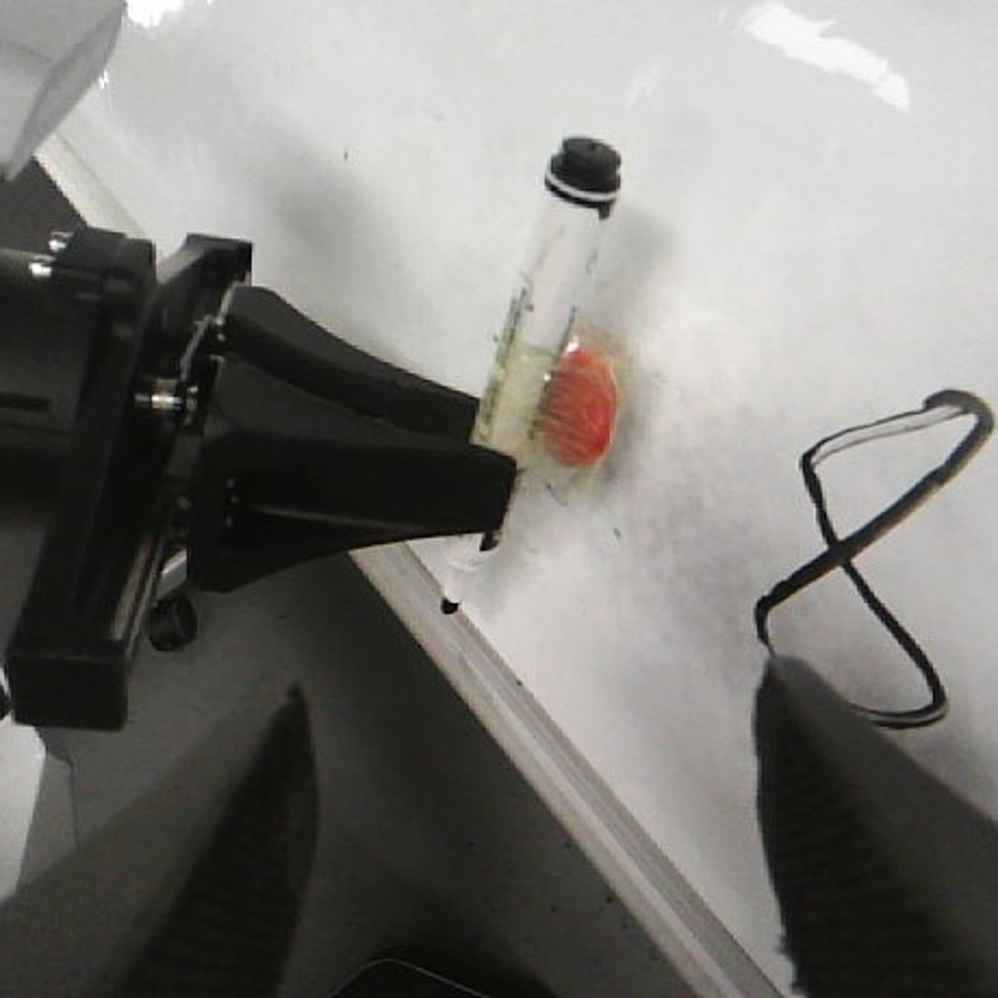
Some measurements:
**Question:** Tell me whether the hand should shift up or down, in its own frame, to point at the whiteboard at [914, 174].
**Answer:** up

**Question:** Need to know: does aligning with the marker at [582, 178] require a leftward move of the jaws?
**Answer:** nope

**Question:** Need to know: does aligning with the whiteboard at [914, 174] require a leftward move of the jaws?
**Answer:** nope

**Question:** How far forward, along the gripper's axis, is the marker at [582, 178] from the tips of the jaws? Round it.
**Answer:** 12 centimetres

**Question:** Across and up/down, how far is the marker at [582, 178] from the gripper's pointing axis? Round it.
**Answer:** right by 1 centimetre / up by 5 centimetres

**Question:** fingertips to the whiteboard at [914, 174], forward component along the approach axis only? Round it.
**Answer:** 11 centimetres

